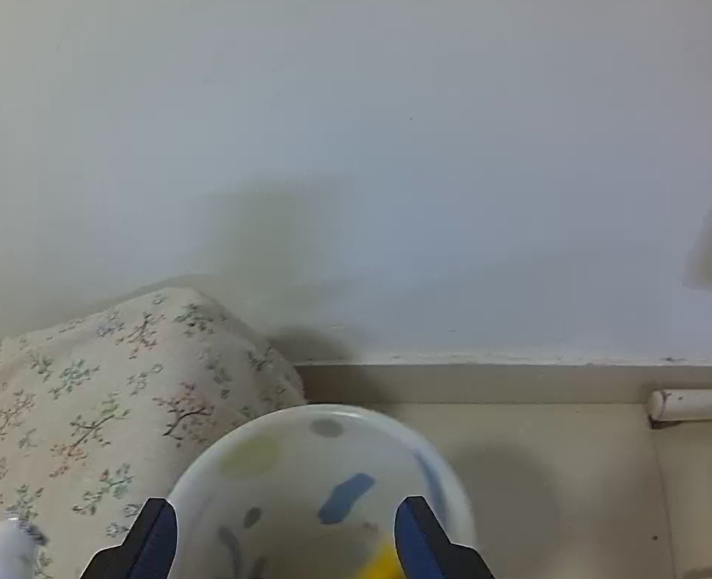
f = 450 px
the surface at (249, 166) range from camera	458mm
distance the surface at (249, 166) to the surface at (594, 187)	357mm
the surface at (20, 488) → the surface at (614, 465) length	671mm
the surface at (20, 488) z-depth	253mm
the surface at (614, 465) camera distance	507mm
estimated 3D distance, the surface at (361, 18) to the surface at (468, 286)	312mm
closest between the surface at (468, 286) and the surface at (361, 18)	The surface at (361, 18)
